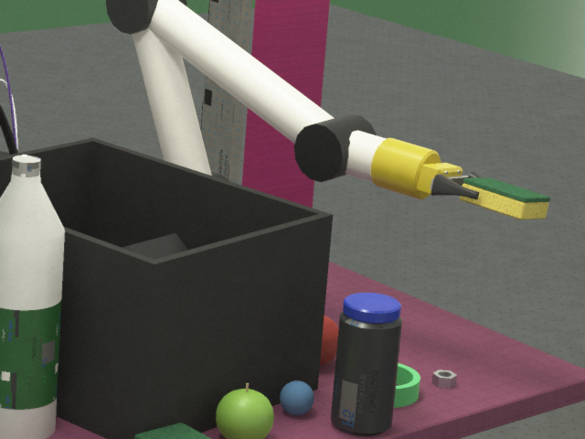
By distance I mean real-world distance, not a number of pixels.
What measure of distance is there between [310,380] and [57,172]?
42.9cm

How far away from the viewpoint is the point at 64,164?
2606 mm

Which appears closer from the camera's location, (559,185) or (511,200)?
(511,200)

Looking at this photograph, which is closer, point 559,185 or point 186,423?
point 186,423

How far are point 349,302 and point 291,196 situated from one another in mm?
1305

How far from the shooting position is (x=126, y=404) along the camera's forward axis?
7.400 feet

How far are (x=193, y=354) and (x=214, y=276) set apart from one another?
89 mm

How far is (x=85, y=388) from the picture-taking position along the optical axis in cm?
229.4

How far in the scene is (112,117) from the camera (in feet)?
21.509

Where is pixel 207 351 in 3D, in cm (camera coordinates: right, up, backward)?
(-9.5, -14.7, -229.4)

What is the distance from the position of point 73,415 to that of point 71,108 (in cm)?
437.3

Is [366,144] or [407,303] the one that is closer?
[366,144]

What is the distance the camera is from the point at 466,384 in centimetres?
252.9

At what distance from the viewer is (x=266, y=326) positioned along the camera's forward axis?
7.763ft

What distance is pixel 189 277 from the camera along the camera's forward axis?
2238 millimetres

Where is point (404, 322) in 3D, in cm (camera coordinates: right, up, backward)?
(14.8, -13.6, -272.5)

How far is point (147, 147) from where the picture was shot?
6.247 meters
